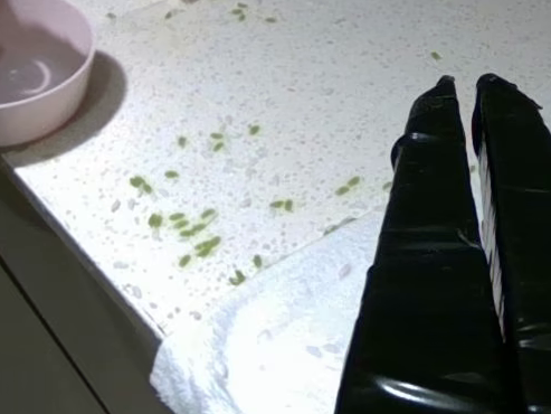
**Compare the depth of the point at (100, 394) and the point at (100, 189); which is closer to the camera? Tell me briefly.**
The point at (100, 189), it seems.

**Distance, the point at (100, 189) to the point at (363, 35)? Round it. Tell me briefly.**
approx 8 in

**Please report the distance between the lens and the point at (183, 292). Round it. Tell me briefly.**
16 in, roughly.

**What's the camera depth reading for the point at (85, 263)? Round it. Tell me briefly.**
Roughly 18 in.

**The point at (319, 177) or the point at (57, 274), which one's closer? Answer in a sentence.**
The point at (319, 177) sits closer.

